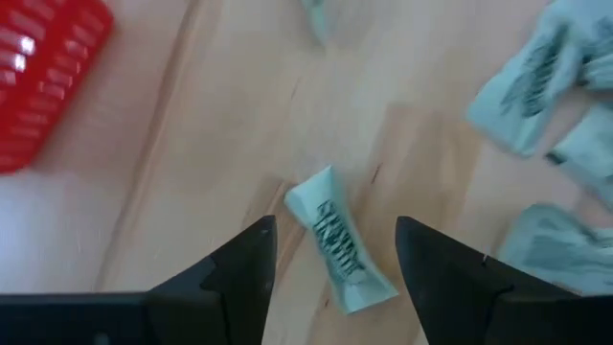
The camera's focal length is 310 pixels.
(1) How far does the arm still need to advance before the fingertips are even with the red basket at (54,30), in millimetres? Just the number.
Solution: 35
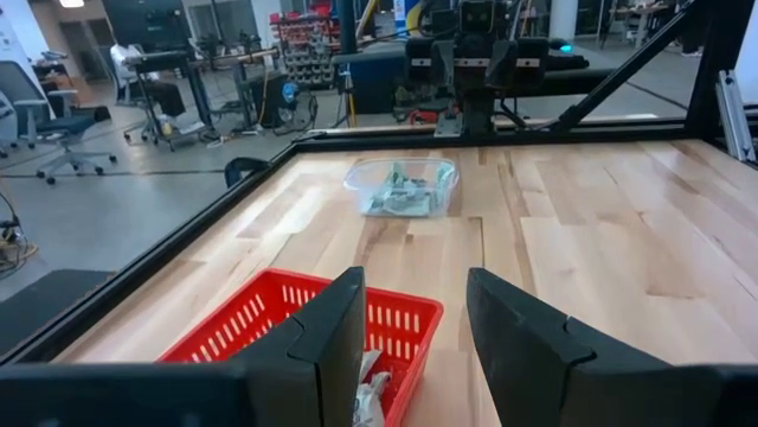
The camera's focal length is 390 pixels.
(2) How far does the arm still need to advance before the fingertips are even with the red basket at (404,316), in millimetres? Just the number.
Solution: 135
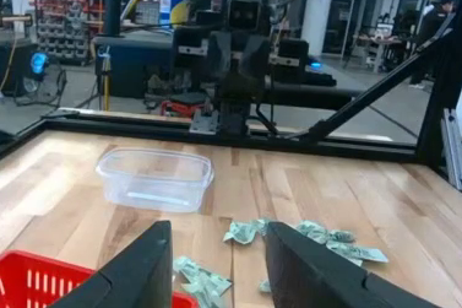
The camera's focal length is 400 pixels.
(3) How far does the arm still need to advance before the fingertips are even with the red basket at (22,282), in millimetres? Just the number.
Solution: 150
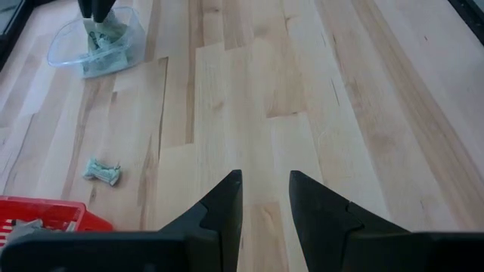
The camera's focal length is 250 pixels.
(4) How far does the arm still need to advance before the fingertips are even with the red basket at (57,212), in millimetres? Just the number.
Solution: 100
